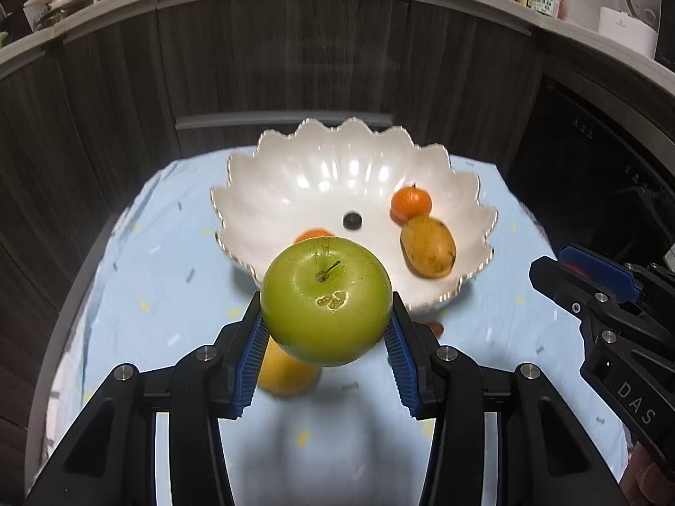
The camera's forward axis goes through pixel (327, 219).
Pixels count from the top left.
Q: Report the vector from the camera to the green apple as three numbers in metres, with axes x right, y down, z forward.
A: 0.000, 0.020, 0.088
